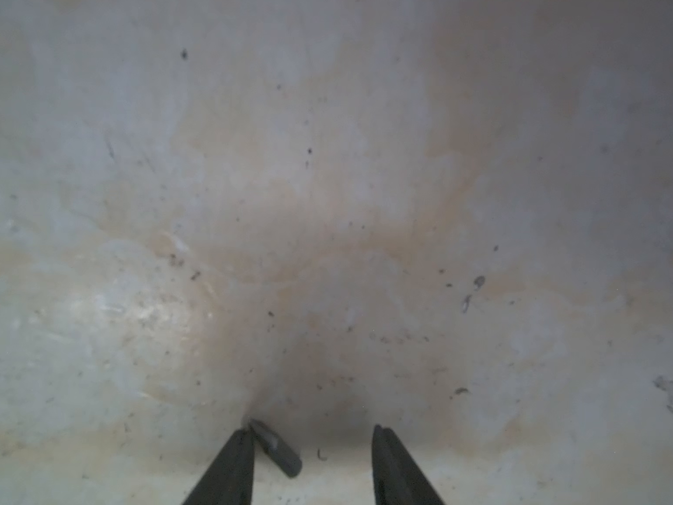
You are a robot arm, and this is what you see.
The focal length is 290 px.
1. In this image, is the tabletop near (308, 170) over 20 cm away from the camera?
No
2. Next, the distance between the surface at (460, 162) and the tabletop near (308, 170).
~4.0 cm
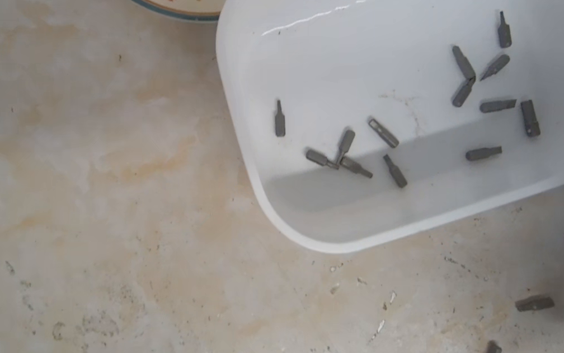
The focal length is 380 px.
3. In this image, is the white storage box near (375, 4) over 60 cm away from the camera?
No
4. Next, the distance between the white storage box near (375, 4) and the surface at (423, 145).
~10.2 cm
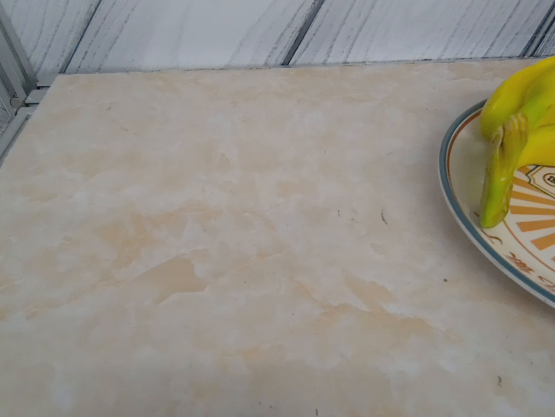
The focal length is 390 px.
5. In this image, is the surface at (24, 339) over 10 cm away from the camera?
Yes
6. Next, the distance between the surface at (180, 78) and the surface at (134, 124).
~7.0 cm
